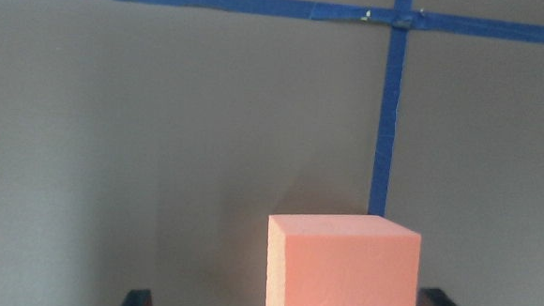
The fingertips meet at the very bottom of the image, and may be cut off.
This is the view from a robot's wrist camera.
Only counting the approach direction, the orange block is forward of the fingertip plane by 32 mm.
The sideways correction needed to align the end effector with the orange block is 27 mm right.
